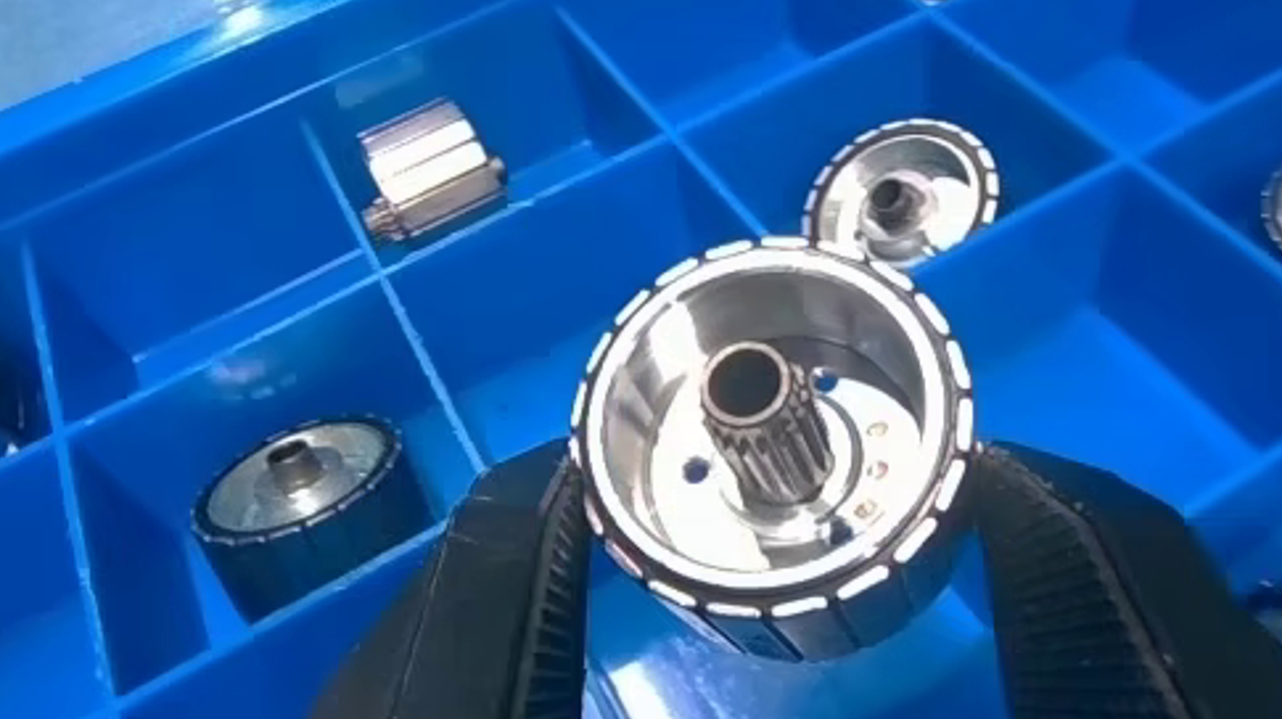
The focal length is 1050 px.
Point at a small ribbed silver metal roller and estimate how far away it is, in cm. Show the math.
Position in the image: (773, 416)
Opposite edges: (574, 408), (963, 481)
Apparent size = √((963 − 574)² + (481 − 408)²) = 396 px
Real size ≈ 3.8 cm
Distance = focal length × real size ÷ apparent size = 1050 × 3.8 ÷ 396 = 10.1 cm
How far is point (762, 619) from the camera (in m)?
0.093
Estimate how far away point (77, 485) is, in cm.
15.9
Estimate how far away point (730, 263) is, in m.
0.109
